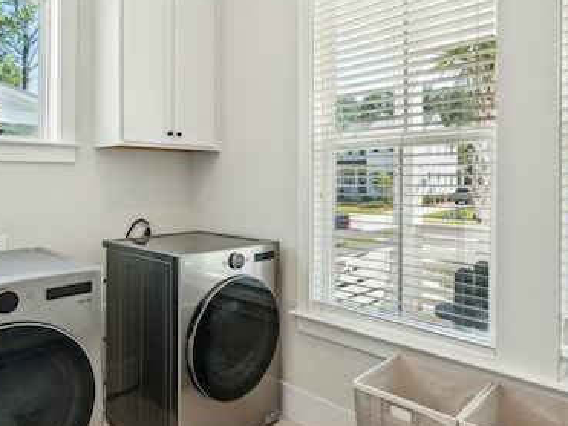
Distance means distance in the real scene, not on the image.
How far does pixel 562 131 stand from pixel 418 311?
2.81 ft

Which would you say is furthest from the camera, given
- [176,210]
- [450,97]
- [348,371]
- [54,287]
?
[176,210]

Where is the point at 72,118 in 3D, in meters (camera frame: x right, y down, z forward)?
(-1.09, -0.49, 2.31)

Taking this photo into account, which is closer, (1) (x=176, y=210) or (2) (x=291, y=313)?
(2) (x=291, y=313)

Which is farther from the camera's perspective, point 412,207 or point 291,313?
point 291,313

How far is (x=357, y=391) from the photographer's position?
1712 mm

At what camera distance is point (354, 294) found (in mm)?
2179

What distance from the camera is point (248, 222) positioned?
8.38 feet

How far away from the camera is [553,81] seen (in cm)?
157

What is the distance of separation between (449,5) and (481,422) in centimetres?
147

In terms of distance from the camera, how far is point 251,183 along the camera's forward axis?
2.53m

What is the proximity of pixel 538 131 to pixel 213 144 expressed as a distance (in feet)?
5.31

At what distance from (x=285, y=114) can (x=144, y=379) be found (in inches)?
55.2

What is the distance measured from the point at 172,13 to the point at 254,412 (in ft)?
6.72

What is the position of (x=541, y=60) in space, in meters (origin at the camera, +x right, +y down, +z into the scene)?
(0.84, -0.50, 1.58)

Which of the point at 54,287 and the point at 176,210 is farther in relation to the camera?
the point at 176,210

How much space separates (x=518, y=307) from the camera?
1686 millimetres

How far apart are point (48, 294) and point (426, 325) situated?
4.63 feet

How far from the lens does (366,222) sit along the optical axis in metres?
2.12

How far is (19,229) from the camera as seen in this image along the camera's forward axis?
2.16 metres

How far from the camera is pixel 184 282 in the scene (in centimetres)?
187

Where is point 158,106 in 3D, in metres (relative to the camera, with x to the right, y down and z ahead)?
(-0.65, -0.55, 2.36)

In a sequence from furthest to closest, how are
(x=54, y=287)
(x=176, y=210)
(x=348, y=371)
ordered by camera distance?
(x=176, y=210)
(x=348, y=371)
(x=54, y=287)
